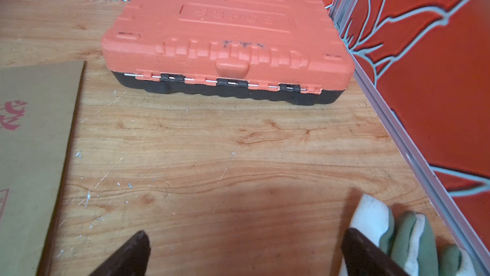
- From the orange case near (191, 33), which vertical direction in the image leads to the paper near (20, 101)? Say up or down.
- Down.
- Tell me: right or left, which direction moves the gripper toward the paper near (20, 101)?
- Left.
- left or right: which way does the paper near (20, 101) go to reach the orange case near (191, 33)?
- Right.
